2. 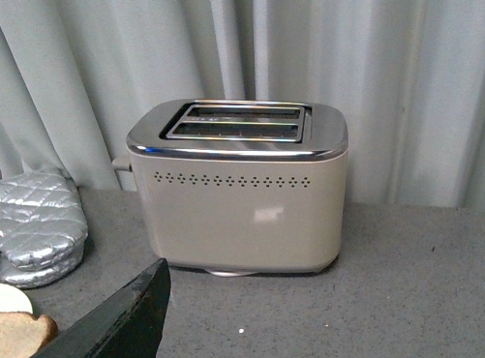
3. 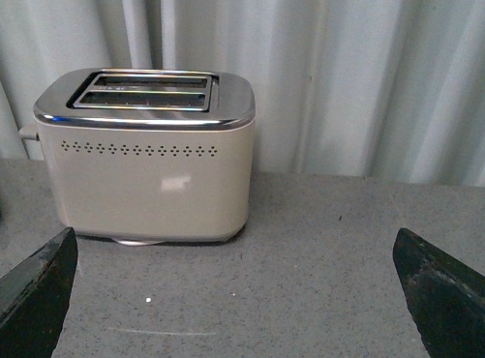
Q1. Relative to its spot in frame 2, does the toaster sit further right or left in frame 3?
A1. left

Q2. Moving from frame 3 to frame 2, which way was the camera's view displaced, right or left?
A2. left

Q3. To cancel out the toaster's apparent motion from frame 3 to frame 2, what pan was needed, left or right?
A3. right

